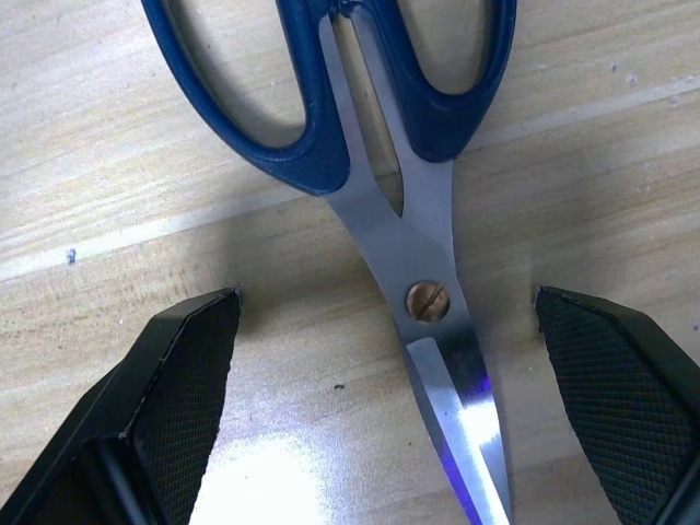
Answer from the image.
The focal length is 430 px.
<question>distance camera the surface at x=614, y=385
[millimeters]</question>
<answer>73 millimeters.</answer>
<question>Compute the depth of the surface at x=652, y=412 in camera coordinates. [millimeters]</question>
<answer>64 millimeters.</answer>
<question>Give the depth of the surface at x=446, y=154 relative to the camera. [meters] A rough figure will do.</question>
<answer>0.10 meters.</answer>
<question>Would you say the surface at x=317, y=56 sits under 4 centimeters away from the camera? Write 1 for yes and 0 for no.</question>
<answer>0</answer>
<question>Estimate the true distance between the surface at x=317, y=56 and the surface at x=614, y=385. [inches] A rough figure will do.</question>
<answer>4 inches.</answer>
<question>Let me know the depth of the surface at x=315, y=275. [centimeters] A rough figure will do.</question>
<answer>10 centimeters.</answer>
